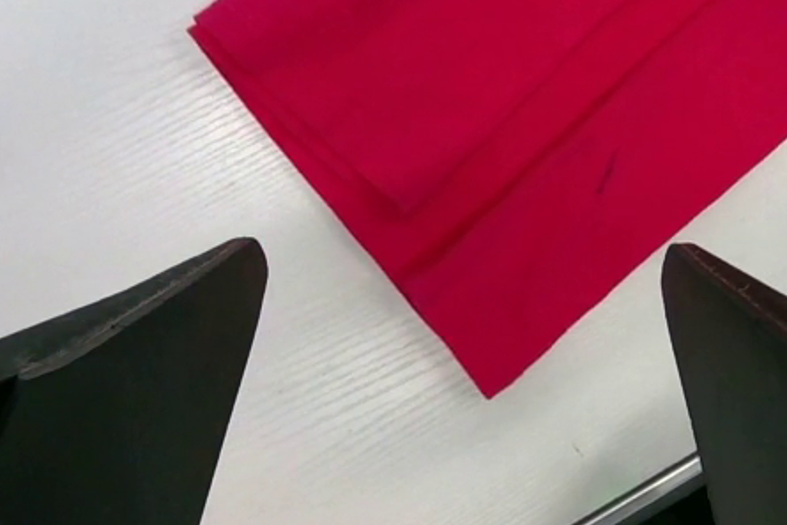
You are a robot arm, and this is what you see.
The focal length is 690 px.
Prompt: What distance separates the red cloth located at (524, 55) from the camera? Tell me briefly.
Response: Around 33.9 cm.

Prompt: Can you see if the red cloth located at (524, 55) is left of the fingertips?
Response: No.

